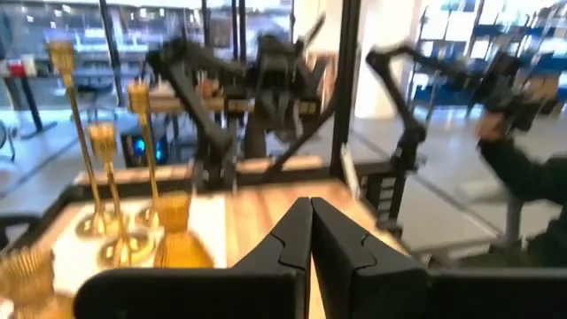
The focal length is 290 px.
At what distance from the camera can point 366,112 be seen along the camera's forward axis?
15.397ft

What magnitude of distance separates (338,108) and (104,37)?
3695 millimetres

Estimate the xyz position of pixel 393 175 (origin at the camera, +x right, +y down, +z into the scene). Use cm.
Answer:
(36.0, 4.1, 95.1)

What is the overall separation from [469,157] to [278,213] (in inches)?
146.47

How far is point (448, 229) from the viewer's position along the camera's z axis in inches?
85.85

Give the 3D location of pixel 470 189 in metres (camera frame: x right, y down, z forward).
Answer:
(0.644, 0.093, 0.988)

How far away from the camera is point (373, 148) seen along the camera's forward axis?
3451 millimetres

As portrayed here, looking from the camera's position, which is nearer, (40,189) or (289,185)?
(289,185)

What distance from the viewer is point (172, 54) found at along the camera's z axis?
2.263 feet

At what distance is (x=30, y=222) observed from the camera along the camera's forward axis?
1.984ft

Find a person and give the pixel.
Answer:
(523, 168)

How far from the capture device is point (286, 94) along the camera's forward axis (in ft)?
1.88

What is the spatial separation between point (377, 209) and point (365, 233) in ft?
3.19

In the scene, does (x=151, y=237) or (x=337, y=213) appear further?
(x=151, y=237)

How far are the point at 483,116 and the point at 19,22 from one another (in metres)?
4.48

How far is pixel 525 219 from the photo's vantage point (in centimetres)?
228.2

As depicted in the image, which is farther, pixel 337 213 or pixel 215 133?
pixel 215 133

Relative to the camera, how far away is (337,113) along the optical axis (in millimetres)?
885
